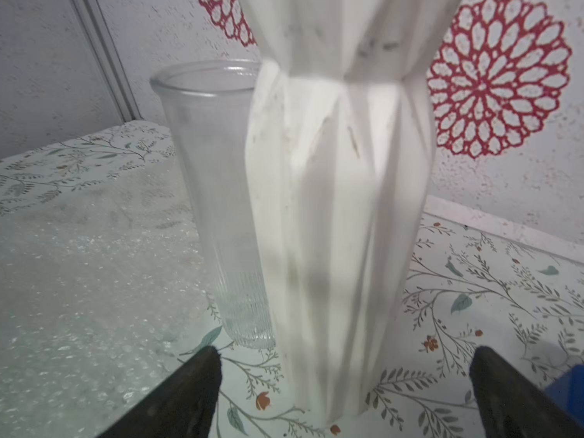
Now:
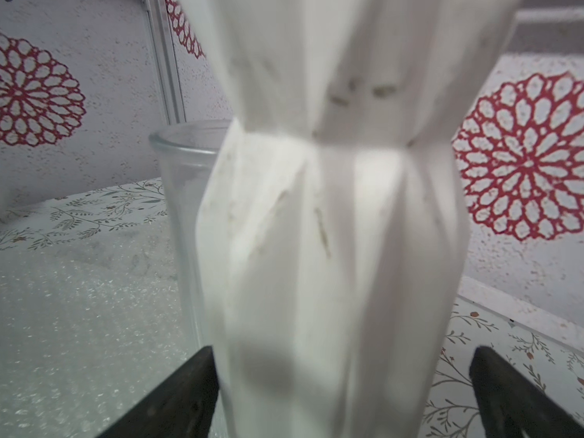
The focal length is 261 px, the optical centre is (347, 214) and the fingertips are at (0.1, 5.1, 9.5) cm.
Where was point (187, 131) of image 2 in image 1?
[177, 75]
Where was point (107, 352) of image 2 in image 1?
[123, 294]
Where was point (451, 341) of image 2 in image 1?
[419, 247]
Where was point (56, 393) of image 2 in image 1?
[89, 330]
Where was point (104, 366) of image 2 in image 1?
[124, 305]
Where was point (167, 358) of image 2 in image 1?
[181, 290]
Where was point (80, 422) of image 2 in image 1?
[121, 346]
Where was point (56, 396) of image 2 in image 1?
[91, 332]
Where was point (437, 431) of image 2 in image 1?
[411, 307]
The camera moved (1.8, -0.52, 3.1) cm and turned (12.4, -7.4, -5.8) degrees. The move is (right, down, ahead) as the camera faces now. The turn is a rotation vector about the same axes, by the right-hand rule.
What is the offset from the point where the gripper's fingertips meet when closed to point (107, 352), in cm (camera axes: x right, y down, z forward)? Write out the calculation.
In image 1: (123, 294)
Lens distortion: small
Corrected for the turn = (123, 294) rotated by (-12.4, 7.4, 5.8) degrees = (152, 327)
Disparity in x = 152 - 107 = 45 px
Pixels from centre = 152 - 347 = -195 px
Depth = (focal length × move right - pixels from centre × move ahead) / disparity = (261 × 1.8 - (-195) × 3.1) / 45 = (469.8 - (-604.5)) / 45 = 1074.3 / 45 = 23.9 cm
Right of the camera ≈ -22.0 cm
Down from the camera ≈ 11.8 cm
From the fingertips = (right, down, depth) - fingertips = (-22.0, 11.8, 23.9) - (0.1, 5.1, 9.5) = (-22.1, 6.7, 14.4) cm
Between the fingers? no
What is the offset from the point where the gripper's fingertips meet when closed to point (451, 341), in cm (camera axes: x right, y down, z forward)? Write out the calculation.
In image 1: (419, 247)
Lens distortion: small, but non-square pixels can throw off triangulation
Estimated depth ≈ 27.6 cm
Right of the camera ≈ 11.1 cm
Down from the camera ≈ 12.5 cm
From the fingertips = (right, down, depth) - fingertips = (11.1, 12.5, 27.6) - (0.1, 5.1, 9.5) = (11.0, 7.4, 18.1) cm
Between the fingers? no
